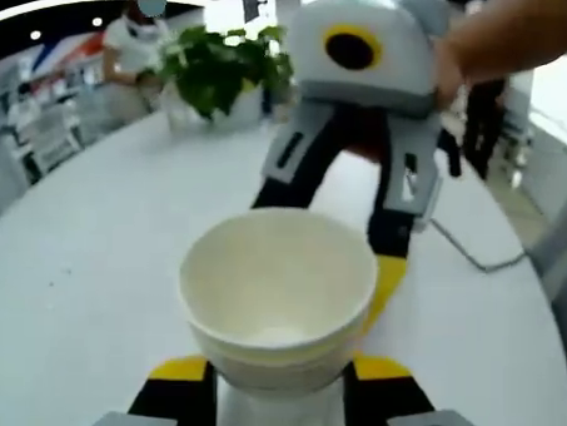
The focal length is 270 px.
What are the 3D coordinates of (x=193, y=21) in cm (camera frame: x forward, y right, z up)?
(506.3, -209.5, 478.0)

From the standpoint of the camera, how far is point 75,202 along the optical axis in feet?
1.562

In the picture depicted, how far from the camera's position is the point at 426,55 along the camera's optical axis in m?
0.117

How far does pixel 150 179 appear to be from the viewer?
0.517 m

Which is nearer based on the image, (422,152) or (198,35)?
(422,152)

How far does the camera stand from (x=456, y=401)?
0.147 meters

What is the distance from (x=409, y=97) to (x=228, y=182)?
1.263ft

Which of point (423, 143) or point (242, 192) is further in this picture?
point (242, 192)

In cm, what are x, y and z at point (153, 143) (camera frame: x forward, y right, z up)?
(74.3, -39.9, 22.6)

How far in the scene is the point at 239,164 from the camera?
21.20 inches

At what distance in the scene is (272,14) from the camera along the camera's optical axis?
4.648 meters

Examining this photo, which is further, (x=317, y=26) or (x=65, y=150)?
(x=65, y=150)

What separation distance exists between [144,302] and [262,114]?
0.667 meters

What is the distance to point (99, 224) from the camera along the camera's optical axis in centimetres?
38.9

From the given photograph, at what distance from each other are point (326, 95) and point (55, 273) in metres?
0.429

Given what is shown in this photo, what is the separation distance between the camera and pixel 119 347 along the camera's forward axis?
205mm

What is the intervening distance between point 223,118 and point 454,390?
2.543ft
